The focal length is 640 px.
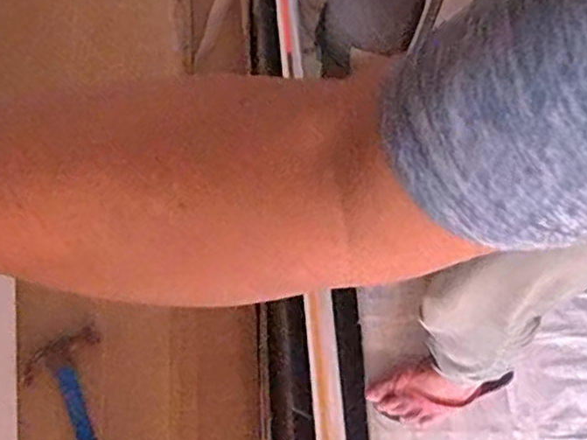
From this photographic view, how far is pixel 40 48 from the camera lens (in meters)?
0.952

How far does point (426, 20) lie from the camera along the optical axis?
3.986 ft

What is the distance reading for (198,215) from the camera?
0.204 meters

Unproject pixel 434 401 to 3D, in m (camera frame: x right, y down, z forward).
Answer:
(0.256, 0.332, 1.184)

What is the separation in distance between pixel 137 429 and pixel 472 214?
701 mm

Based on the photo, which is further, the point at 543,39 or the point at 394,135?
the point at 394,135

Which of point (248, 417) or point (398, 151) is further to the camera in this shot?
point (248, 417)

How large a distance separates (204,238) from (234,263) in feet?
0.042

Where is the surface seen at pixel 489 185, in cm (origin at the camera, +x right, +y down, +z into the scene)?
(5.3, -1.0, 17.7)

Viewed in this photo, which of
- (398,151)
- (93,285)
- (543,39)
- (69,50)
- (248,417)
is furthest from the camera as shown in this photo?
(69,50)

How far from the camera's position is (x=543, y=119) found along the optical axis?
0.157 meters

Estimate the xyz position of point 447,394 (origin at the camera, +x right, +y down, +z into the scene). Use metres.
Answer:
(0.280, 0.318, 1.185)

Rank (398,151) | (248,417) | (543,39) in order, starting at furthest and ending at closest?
(248,417)
(398,151)
(543,39)

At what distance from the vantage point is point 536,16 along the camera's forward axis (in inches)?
6.08

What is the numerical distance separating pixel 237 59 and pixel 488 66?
33.87 inches

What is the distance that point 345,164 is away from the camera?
206 millimetres

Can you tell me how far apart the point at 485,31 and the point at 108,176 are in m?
0.122

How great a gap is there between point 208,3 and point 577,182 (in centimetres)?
93.5

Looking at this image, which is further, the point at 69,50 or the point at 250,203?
the point at 69,50

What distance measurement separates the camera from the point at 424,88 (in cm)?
18.3

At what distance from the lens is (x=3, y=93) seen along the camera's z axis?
923 millimetres

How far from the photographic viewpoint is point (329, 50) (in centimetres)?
160.3

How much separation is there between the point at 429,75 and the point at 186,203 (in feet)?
0.274
